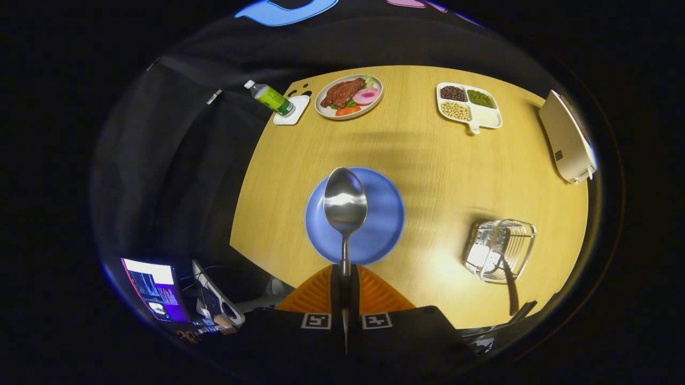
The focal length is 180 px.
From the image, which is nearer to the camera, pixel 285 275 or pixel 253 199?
pixel 285 275

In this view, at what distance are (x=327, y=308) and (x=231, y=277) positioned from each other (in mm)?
1068

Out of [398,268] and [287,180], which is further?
[287,180]

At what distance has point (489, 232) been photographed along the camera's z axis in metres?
0.19

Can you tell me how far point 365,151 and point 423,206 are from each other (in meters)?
0.18

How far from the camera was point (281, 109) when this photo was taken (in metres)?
0.47

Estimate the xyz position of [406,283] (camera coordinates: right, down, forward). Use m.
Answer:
(0.103, 0.167, 0.262)

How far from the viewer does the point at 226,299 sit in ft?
1.51

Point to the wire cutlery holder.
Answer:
(500, 248)

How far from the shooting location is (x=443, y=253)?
0.25 metres

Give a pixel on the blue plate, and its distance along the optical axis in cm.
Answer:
(382, 213), 30.9 cm

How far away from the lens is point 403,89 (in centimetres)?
36.5

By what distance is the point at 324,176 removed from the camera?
0.39 metres

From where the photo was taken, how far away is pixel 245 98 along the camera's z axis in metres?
0.68

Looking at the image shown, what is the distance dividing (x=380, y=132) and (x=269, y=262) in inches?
17.90

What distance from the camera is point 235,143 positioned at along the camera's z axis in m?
0.80

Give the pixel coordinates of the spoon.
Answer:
(344, 206)

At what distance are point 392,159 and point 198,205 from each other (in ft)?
3.13

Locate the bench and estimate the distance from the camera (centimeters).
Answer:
[427, 155], 30.3 centimeters

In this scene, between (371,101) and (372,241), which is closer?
(372,241)

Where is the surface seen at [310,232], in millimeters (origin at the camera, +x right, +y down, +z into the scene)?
(-75, 78, 347)
